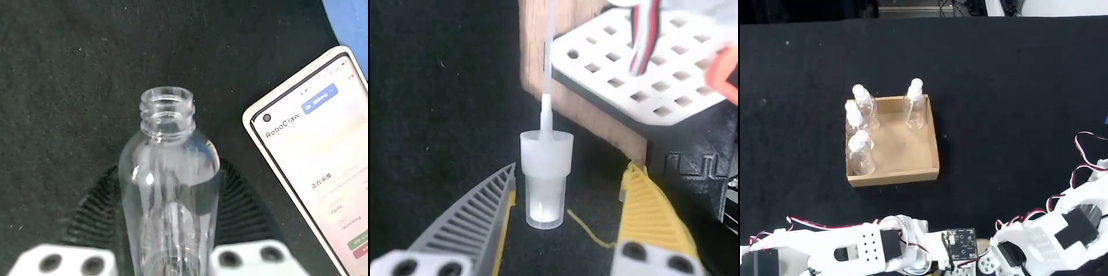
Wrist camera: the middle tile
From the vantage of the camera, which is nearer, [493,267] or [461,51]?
[493,267]

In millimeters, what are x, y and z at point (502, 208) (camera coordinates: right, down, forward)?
(-18, 29, 103)

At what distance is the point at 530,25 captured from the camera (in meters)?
0.13

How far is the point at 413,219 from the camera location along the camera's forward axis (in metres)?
0.14

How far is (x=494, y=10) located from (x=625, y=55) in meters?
0.07

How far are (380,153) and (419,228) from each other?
0.148ft

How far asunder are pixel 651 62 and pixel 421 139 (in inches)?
4.59

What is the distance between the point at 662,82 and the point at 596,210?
0.229ft

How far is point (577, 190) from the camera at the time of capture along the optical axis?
13.5 cm

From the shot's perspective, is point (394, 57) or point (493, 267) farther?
point (394, 57)

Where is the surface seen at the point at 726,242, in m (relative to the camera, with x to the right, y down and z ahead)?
(0.071, 0.043, 0.103)

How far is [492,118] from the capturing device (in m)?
0.13

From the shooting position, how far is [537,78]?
129 mm

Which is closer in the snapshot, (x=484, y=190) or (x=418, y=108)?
(x=484, y=190)

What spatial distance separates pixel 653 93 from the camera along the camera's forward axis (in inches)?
4.32

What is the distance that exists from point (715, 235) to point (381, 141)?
16.6cm

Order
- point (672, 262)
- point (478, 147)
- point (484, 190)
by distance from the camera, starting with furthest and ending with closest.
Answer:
point (478, 147), point (484, 190), point (672, 262)

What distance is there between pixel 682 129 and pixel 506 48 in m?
0.09

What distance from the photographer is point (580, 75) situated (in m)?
0.11

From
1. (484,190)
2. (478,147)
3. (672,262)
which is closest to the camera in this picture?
(672,262)

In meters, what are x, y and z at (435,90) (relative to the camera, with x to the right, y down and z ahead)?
(-0.057, -0.022, 0.133)

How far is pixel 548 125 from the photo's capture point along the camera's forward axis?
0.380 ft

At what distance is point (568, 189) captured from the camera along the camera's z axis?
0.14 meters
